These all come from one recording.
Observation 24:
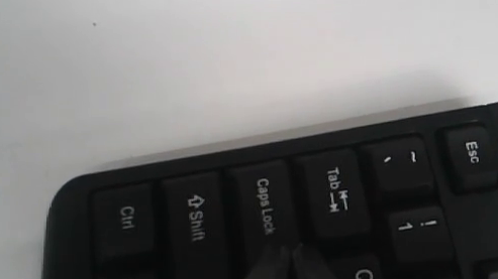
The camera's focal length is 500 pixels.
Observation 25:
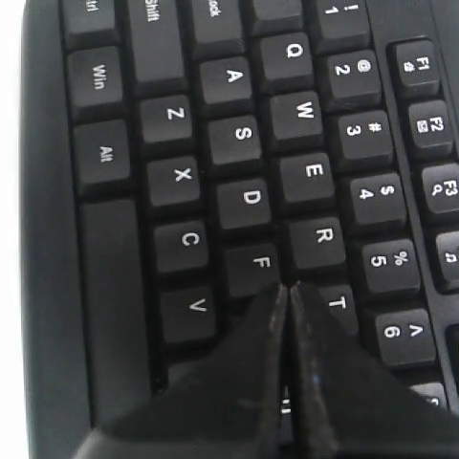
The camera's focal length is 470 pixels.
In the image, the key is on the left.
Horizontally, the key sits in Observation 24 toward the right.
